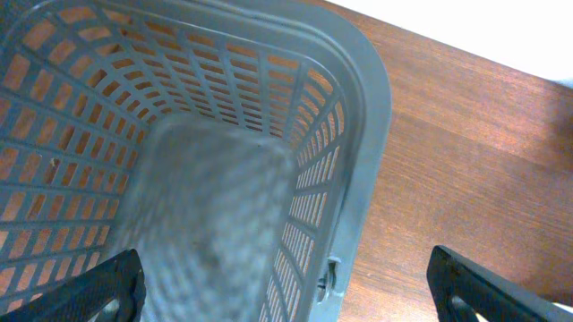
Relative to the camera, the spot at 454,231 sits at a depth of 450 mm.
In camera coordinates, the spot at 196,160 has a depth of 432 mm.
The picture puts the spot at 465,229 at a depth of 451 mm.
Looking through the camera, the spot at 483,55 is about 498 mm away.
